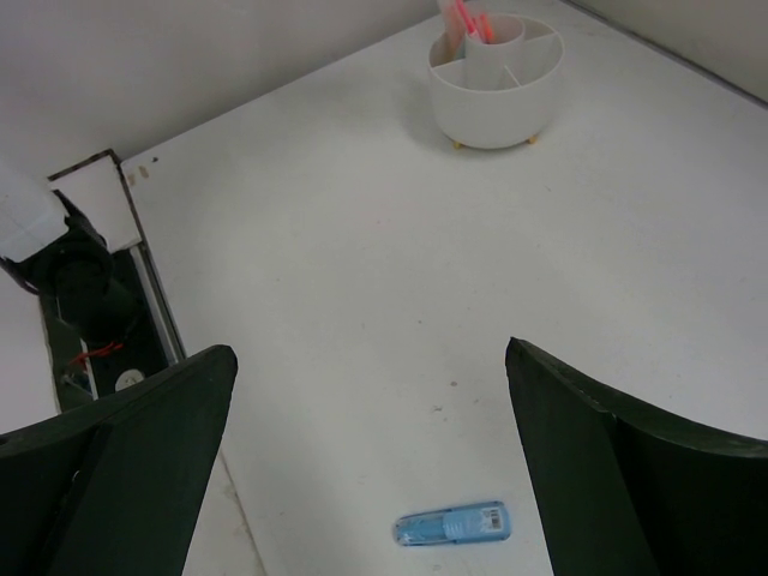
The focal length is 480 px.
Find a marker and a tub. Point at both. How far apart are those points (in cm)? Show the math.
Marker: pixel (451, 526), depth ≈ 34.9 cm
Tub: pixel (499, 93), depth ≈ 48.1 cm
Difference in the image plane ≈ 38.2 cm
Depth difference = 48.1 - 34.9 = 13.2 cm
Total distance = √(difference in the image plane² + depth difference²) = √(38.2² + 13.2²) = 40.4 cm
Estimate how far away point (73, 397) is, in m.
0.47
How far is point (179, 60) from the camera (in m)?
0.64
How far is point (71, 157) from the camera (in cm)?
65.6
